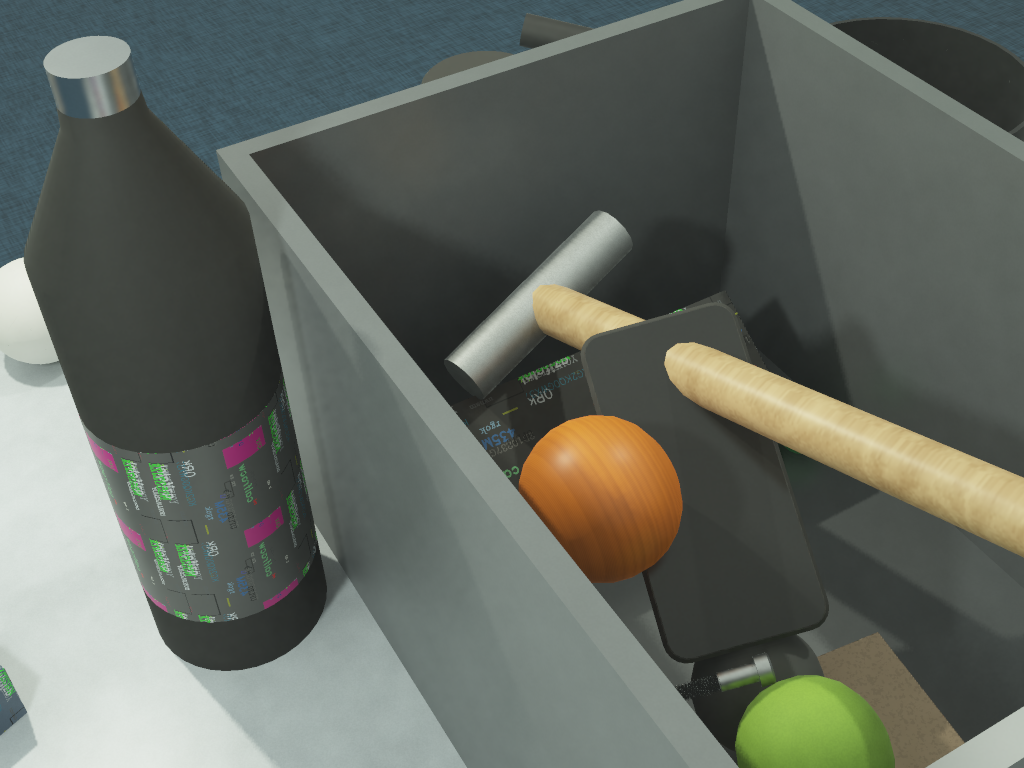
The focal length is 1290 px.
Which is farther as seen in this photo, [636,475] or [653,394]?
[653,394]

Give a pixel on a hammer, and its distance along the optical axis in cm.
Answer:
(742, 393), 52.4 cm

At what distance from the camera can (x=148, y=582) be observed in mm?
604

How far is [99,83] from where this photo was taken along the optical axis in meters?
0.446

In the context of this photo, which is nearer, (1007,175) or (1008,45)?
(1007,175)

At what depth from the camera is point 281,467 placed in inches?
22.60

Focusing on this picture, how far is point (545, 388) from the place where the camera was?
2.109 ft

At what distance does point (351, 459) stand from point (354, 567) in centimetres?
10.4

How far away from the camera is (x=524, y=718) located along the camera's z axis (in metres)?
0.474

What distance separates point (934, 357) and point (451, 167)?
25.9cm

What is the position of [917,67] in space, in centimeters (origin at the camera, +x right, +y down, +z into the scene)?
(28.7, -22.4, 91.4)

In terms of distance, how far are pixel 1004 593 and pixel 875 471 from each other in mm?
222

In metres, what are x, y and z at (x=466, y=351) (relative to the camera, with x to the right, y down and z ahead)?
(-0.022, -0.016, 0.618)

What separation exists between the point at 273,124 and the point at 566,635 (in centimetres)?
194.1

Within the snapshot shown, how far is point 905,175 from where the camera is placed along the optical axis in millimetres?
616

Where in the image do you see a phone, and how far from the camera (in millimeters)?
(728,493), 543 millimeters

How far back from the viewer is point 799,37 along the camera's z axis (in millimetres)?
646

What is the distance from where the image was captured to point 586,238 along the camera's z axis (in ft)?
2.094

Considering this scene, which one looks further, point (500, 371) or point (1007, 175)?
point (500, 371)
